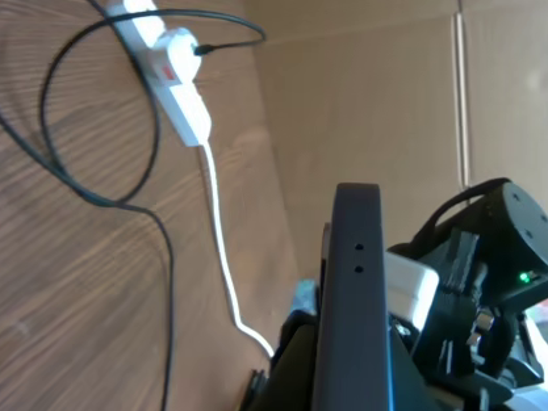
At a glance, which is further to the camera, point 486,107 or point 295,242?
point 295,242

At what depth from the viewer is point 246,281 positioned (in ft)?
2.53

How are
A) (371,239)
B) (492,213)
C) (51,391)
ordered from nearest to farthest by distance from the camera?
(371,239) < (492,213) < (51,391)

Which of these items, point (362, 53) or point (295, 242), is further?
point (295, 242)

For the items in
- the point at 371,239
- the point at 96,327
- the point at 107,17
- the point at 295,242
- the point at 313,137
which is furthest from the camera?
the point at 295,242

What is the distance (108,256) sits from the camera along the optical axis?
0.43m

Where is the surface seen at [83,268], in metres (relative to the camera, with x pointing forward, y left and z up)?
(0.399, 0.166, -0.055)

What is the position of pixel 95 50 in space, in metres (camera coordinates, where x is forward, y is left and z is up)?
(0.448, 0.178, 0.156)

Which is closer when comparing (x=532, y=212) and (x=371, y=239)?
(x=371, y=239)

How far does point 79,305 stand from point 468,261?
32.6 centimetres

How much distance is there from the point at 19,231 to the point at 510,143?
924 millimetres

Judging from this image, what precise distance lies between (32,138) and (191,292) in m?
0.29

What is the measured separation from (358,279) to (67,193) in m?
0.36

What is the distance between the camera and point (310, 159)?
1021 millimetres

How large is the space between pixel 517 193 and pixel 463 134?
29.55 inches

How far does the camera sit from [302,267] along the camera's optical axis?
1147 millimetres

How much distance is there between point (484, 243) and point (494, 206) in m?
0.02

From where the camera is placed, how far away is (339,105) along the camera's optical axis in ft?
3.13

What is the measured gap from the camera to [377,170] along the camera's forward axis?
99.3 centimetres

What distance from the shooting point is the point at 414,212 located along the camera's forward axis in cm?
101.3

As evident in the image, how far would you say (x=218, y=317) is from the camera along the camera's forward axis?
2.134 feet

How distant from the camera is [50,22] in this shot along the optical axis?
0.40 metres

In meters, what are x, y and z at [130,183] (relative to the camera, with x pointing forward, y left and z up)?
(0.480, 0.152, 0.024)
